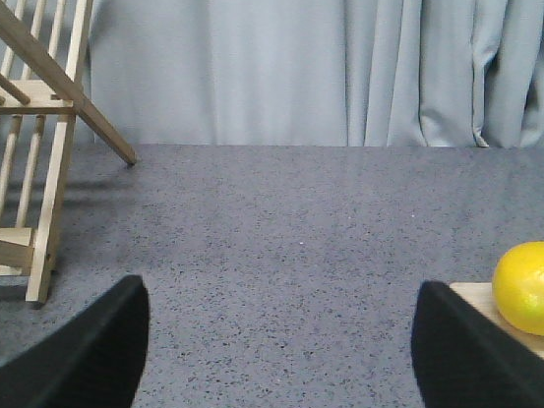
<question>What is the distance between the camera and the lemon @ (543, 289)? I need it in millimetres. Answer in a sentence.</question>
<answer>The lemon @ (543, 289) sits 331 mm from the camera.</answer>
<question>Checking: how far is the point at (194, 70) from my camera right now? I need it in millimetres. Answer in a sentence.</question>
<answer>From the lens, the point at (194, 70) is about 666 mm away.</answer>
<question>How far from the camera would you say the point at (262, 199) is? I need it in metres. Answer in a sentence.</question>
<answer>The point at (262, 199) appears at a camera distance of 0.582 m.</answer>
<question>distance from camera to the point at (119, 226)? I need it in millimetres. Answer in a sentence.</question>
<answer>In camera coordinates, the point at (119, 226) has a depth of 532 mm.</answer>
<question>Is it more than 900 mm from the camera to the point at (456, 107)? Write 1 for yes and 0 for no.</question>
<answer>0</answer>
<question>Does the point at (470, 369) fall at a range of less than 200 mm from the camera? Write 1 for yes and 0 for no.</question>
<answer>1</answer>
